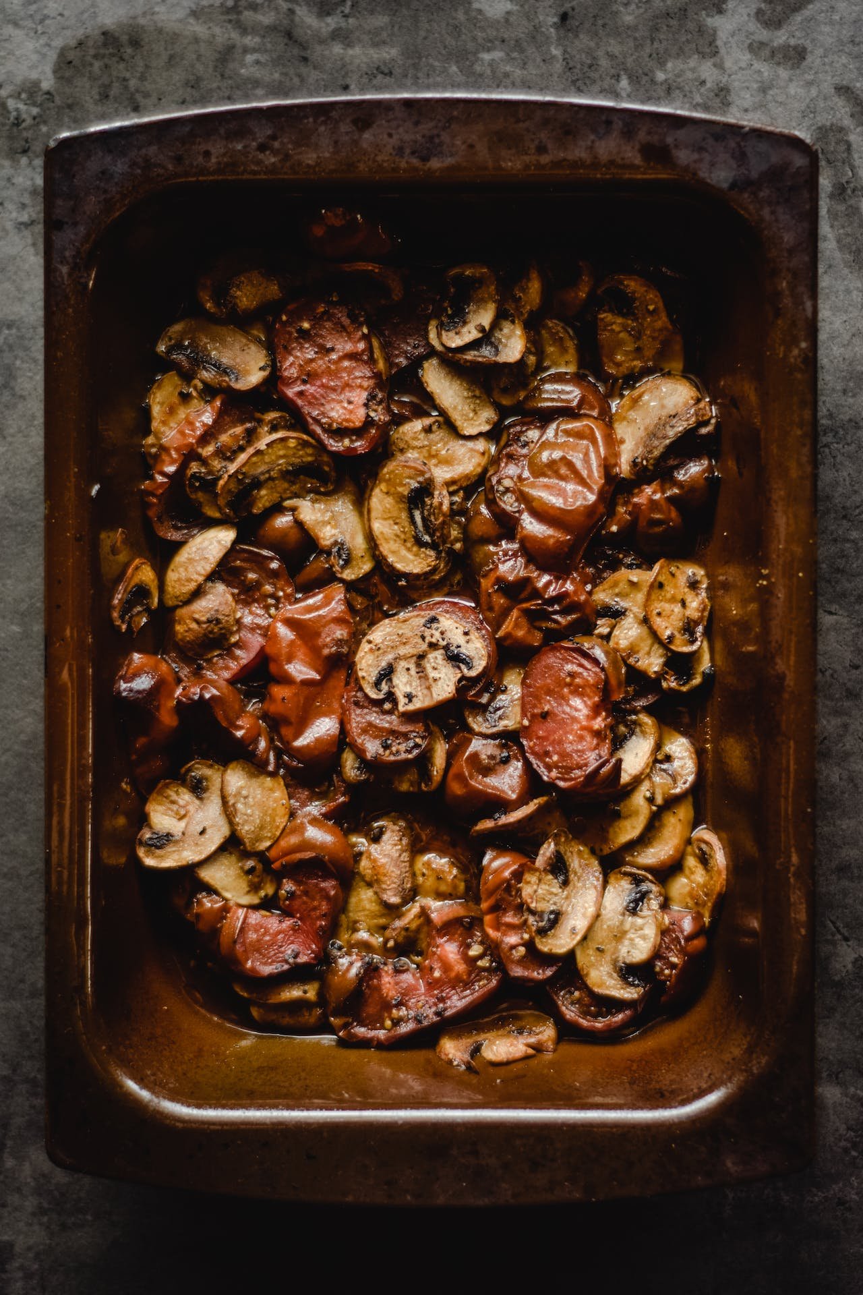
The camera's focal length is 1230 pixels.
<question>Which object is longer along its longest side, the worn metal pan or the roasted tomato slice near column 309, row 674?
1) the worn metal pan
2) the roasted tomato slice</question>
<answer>1</answer>
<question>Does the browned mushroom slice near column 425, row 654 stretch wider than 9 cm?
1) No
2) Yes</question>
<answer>1</answer>
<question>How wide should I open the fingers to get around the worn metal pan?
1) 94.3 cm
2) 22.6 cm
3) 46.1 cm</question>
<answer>2</answer>
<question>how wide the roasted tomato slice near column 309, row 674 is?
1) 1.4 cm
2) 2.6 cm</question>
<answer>2</answer>
